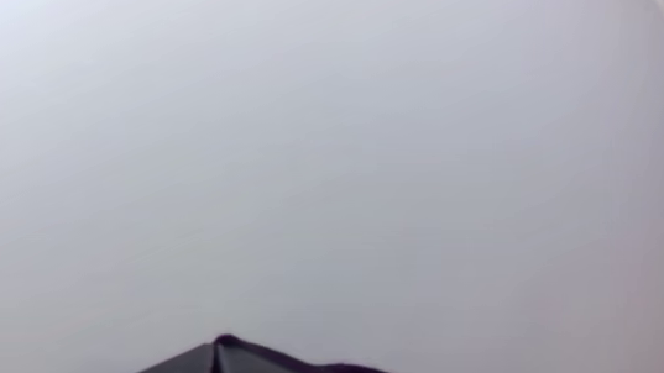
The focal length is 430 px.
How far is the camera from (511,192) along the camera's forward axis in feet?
1.813

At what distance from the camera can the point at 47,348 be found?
0.356m

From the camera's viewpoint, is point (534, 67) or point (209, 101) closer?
point (209, 101)

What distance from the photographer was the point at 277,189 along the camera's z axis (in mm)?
450

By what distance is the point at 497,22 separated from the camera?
0.569 metres

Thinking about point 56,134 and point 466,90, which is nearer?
point 56,134

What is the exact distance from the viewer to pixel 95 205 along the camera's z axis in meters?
0.387

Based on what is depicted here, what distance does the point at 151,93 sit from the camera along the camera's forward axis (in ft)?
1.356

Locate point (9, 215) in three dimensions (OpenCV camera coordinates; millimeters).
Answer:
(-333, 22, 352)

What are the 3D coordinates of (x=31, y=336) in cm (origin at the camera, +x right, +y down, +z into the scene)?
(-31.5, 15.8, 35.0)

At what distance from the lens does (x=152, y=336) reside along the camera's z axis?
1.301 ft

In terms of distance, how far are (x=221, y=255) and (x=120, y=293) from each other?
4.52 inches

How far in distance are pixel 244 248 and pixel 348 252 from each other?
116mm

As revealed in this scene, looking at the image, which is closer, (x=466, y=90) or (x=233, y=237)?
(x=233, y=237)

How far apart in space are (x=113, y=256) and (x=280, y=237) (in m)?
0.177

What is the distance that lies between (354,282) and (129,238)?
9.85 inches

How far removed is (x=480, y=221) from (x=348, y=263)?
0.192 meters

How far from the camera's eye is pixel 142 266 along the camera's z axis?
1.308 ft

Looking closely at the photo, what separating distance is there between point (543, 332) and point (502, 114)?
322 mm

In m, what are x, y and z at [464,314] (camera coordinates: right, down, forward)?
(0.179, 0.156, 0.521)

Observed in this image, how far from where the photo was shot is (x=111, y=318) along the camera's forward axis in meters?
0.384
